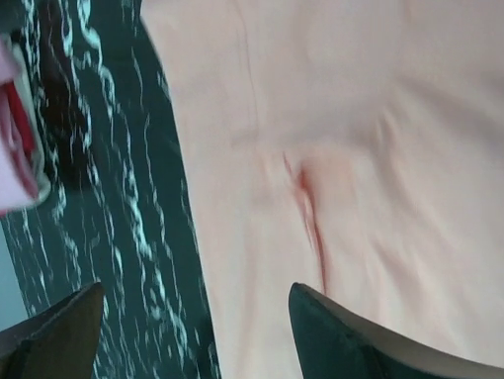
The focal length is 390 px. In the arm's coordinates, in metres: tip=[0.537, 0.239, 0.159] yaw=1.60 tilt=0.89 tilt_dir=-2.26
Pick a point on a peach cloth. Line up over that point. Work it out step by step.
Peach cloth: pixel (344, 126)
Spot straight below the gripper: (352, 215)
Gap right in the picture ≈ -0.010 m
Gap up in the picture ≈ 0.055 m
Picture right, in the arm's axes = (cos(yaw), sin(yaw)) = (cos(1.60), sin(1.60)) = (-0.029, 1.000)
Picture up, in the arm's axes = (-sin(yaw), cos(yaw)) = (-1.000, -0.029)
Move = gap right · picture right + gap up · picture up = -0.010 · (-0.029, 1.000) + 0.055 · (-1.000, -0.029) = (-0.055, -0.012) m
Goal = tip + move = (0.537, 0.239) + (-0.055, -0.012) = (0.482, 0.227) m
Length of the move = √((-0.055)² + (-0.012)²) = 0.056 m
Already lined up (within 0.02 m)? 0.056 ≥ 0.02, so no
